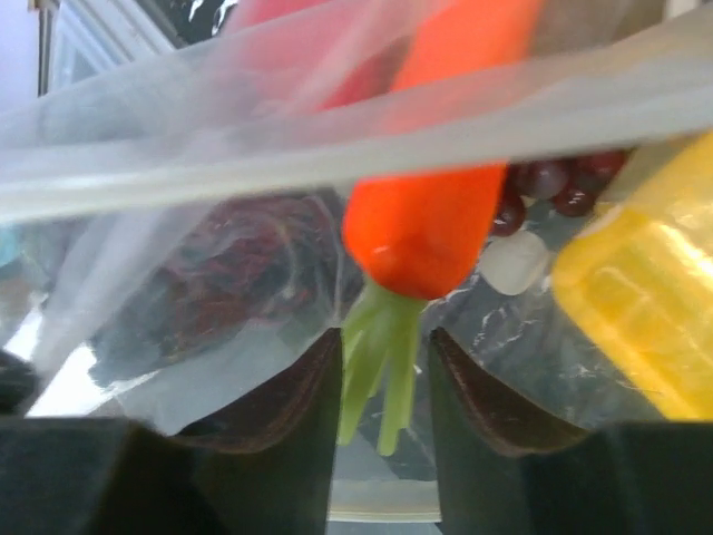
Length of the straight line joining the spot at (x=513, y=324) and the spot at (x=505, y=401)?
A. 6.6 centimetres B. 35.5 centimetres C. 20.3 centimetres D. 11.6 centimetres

C

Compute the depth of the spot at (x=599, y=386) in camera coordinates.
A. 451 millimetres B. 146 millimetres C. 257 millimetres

C

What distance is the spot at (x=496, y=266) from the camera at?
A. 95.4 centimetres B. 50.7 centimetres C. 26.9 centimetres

C

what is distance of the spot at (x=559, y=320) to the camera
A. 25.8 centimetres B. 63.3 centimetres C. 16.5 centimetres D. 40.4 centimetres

A

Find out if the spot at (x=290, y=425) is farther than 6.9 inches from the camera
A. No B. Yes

A

